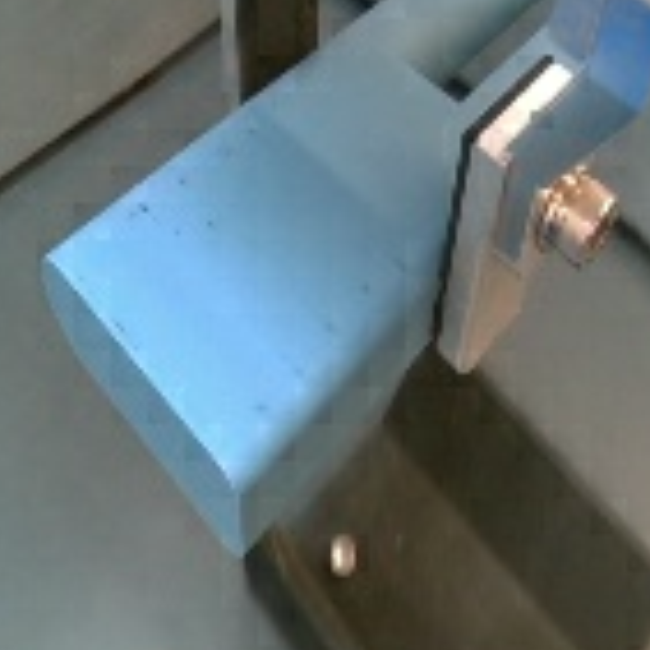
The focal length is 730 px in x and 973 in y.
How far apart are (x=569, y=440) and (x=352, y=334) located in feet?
0.72

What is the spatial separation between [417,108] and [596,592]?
0.574 ft

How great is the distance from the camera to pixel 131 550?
29.1 cm

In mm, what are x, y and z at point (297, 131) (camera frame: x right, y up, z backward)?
(-6, 29, -145)

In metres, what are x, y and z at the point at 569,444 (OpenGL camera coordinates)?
(0.106, -0.039, -0.314)

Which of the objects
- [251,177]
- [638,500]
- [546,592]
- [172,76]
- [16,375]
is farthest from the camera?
[172,76]

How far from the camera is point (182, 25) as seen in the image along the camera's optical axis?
0.41 metres

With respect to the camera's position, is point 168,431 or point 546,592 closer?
point 168,431

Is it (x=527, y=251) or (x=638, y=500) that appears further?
(x=638, y=500)

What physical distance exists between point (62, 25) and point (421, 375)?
0.23 metres

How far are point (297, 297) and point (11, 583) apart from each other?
8.50 inches

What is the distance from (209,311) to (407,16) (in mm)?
83

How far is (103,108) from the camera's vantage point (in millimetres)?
395

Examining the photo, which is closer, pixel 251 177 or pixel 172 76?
pixel 251 177

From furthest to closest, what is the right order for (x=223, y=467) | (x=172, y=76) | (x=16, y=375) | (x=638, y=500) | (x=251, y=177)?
(x=172, y=76) → (x=16, y=375) → (x=638, y=500) → (x=251, y=177) → (x=223, y=467)

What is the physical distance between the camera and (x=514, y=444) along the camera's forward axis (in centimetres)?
27.8

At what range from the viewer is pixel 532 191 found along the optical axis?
0.11 metres

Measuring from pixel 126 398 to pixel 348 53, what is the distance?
0.07 m

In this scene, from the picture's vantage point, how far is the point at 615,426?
0.32 metres

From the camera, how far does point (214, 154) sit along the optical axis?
13.9 centimetres

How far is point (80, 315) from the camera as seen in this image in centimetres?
12.6

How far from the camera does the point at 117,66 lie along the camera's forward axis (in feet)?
1.29

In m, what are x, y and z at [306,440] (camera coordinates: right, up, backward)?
(-0.003, -0.014, -0.119)
